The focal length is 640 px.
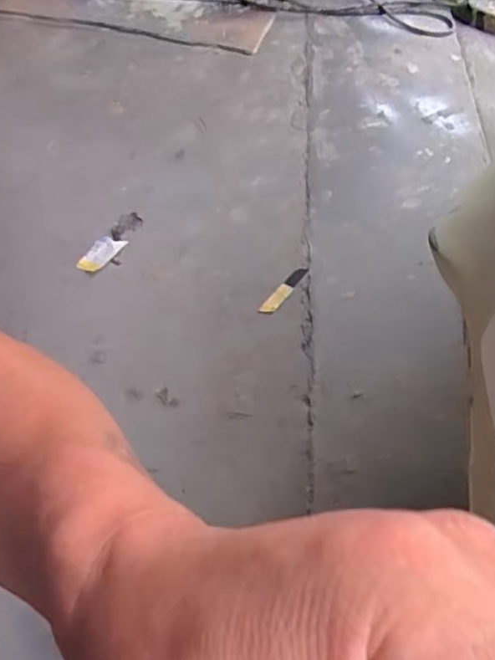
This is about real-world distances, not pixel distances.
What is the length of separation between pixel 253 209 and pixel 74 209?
9.99 inches

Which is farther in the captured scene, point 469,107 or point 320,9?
point 320,9

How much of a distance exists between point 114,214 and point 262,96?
32.9cm

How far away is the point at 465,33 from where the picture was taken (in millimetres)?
1216

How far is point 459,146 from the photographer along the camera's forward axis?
3.308 ft

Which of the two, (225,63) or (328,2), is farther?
(328,2)

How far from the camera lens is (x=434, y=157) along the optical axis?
984 millimetres

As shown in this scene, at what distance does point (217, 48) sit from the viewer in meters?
1.086

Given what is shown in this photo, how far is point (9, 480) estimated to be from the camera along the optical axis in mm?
188

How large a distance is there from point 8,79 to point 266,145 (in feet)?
1.565

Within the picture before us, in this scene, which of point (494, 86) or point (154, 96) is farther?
point (494, 86)

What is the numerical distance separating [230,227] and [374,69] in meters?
0.449

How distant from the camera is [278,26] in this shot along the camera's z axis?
112.4 cm

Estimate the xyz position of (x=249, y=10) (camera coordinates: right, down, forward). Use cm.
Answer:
(0.3, -58.3, 114.1)

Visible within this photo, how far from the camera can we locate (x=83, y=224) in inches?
34.69

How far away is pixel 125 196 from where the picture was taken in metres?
0.899

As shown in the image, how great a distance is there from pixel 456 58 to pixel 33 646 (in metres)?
1.132

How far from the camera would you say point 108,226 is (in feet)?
2.891

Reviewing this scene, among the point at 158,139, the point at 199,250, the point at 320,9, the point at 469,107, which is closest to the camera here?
the point at 199,250

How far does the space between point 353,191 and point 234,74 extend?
1.028ft

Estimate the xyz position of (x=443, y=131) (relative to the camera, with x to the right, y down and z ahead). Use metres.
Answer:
(0.314, -0.320, 1.030)

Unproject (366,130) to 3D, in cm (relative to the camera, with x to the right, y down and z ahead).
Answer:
(18.9, -31.8, 101.3)

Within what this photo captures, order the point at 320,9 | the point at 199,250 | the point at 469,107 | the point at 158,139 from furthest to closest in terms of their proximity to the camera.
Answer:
the point at 320,9, the point at 469,107, the point at 158,139, the point at 199,250
